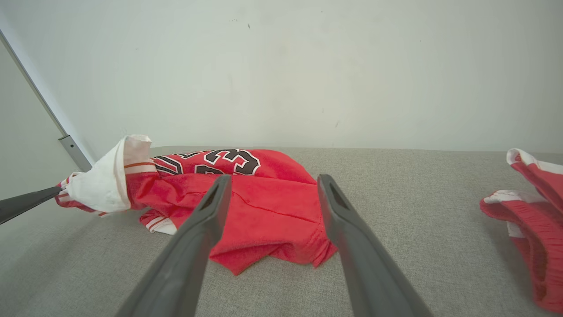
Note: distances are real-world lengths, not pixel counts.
The Euclidean distance from pixel x=338, y=107 to pixel x=430, y=52 measures 8 inches.
The camera depth at pixel x=64, y=30 is 26 inches.
Measured from the camera, pixel x=430, y=52 is 16 inches away.
Looking at pixel x=347, y=42 and pixel x=338, y=107, the camera sits closer to pixel x=347, y=42.
Between pixel x=151, y=225 and pixel x=226, y=199, the one lying at greater depth is pixel x=151, y=225.
From the lens, pixel x=367, y=248 is about 3 inches away.
